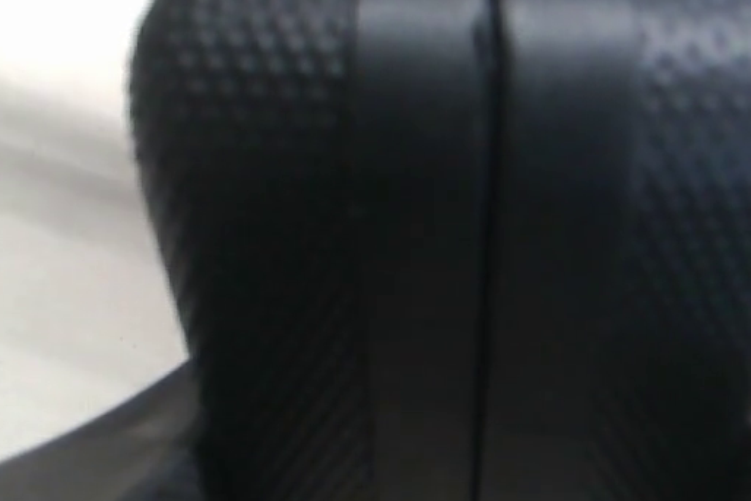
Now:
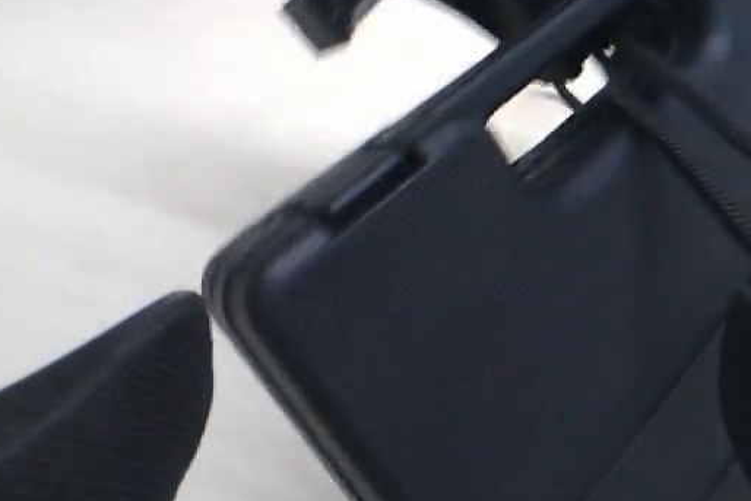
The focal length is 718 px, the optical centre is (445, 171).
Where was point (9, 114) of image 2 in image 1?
out of view
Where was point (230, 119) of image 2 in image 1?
out of view
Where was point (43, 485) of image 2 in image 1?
on the gripper
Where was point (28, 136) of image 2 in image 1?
out of view
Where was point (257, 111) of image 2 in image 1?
out of view
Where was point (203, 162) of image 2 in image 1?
out of view
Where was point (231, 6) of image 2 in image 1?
out of view
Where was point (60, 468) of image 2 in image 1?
on the gripper
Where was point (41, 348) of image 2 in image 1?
out of view
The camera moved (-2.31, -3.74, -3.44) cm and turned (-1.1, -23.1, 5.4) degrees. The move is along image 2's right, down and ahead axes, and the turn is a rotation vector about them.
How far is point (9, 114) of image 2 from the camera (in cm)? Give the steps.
Same point in image 1: out of view, so can't triangulate
Depth by eye ≈ 54.4 cm
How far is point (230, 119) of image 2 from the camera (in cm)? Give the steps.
Same point in image 1: out of view, so can't triangulate
Depth by eye ≈ 52.4 cm
